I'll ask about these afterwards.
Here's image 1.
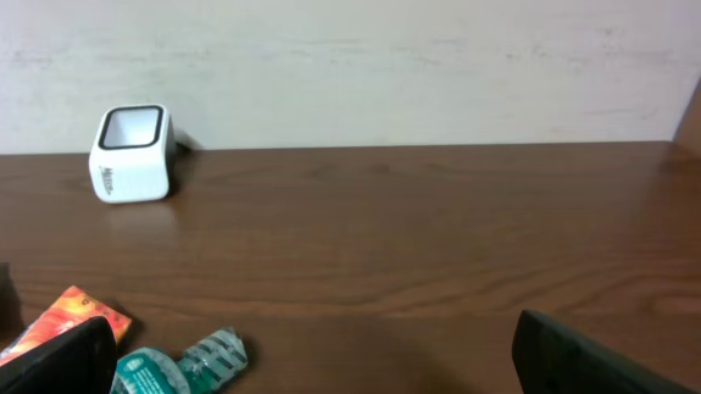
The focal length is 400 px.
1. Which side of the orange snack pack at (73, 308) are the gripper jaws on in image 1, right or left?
right
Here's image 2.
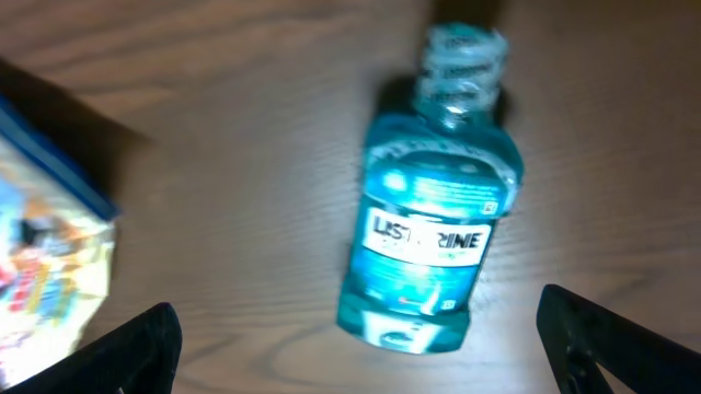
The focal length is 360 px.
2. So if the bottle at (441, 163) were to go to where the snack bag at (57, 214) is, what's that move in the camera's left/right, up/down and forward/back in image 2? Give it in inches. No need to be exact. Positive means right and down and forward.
-7, 1, 1
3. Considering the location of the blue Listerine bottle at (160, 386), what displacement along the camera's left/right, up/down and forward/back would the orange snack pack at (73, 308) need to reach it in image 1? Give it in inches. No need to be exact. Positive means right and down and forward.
3, 1, -2
